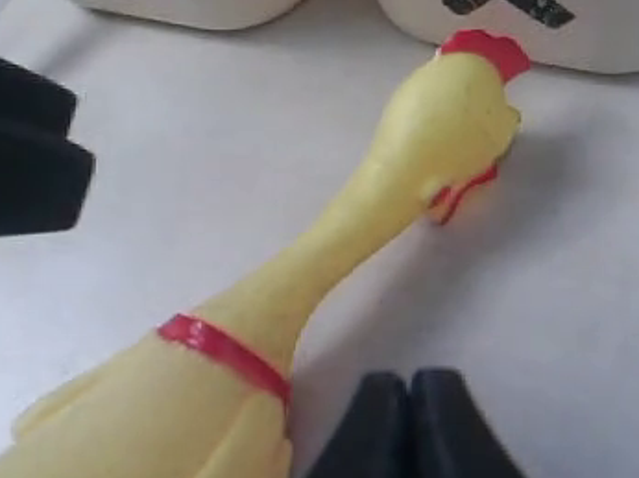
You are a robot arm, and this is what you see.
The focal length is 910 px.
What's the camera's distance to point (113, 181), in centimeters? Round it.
The depth is 41 cm.
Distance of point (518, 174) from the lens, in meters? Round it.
Point (518, 174) sits about 0.36 m away.
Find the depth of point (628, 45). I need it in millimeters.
I'd estimate 345 mm.
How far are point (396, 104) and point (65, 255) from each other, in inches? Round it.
Just about 6 in.
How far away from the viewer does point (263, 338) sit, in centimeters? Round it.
Roughly 30 cm.
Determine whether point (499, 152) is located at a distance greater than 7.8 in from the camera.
Yep
